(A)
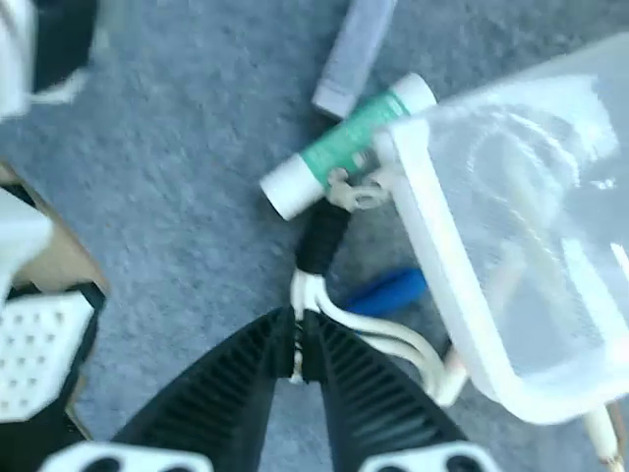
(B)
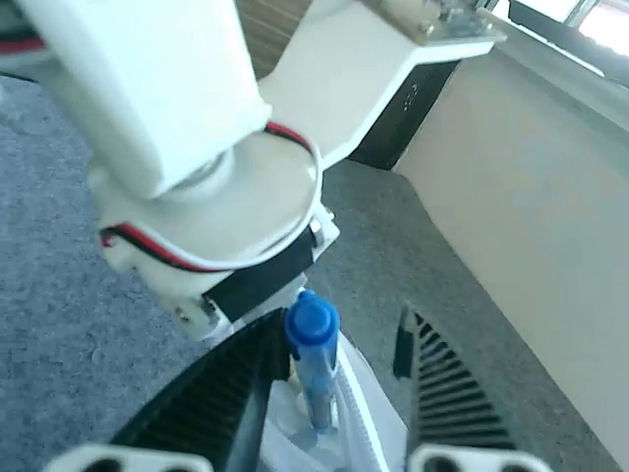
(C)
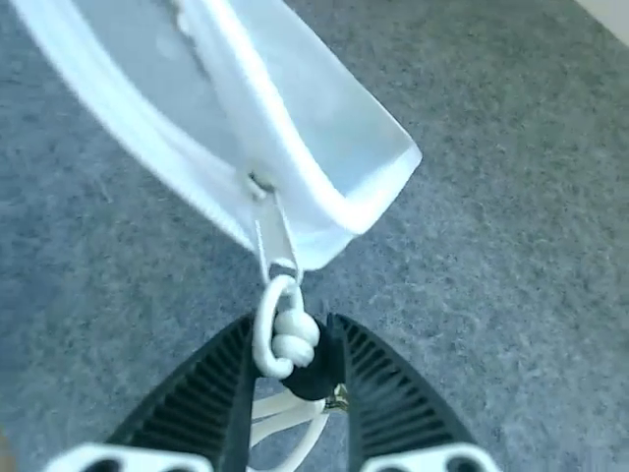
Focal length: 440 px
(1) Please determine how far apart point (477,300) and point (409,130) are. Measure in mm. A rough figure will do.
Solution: 125 mm.
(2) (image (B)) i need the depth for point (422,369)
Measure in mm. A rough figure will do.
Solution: 100 mm.
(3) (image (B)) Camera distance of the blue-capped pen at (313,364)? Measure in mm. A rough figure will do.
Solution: 119 mm.
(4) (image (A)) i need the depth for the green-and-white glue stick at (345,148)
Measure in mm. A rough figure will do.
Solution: 192 mm.
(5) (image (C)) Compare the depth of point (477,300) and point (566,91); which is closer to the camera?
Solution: Point (477,300).
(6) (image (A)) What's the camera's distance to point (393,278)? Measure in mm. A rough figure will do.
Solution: 207 mm.
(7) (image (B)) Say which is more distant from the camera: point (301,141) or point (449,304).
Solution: Point (449,304).
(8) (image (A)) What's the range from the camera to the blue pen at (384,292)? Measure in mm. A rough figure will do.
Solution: 205 mm.
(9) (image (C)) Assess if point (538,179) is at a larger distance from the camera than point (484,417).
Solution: Yes.
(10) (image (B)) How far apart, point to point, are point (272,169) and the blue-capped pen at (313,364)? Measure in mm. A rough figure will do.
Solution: 53 mm.
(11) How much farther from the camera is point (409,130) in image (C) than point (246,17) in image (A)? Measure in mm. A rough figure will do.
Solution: 109 mm.
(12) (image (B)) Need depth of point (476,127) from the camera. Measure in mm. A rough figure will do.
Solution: 650 mm.
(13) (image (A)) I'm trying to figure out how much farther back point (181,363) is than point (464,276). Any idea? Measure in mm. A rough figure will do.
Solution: 62 mm.
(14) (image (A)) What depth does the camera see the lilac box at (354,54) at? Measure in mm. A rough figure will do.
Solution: 193 mm.
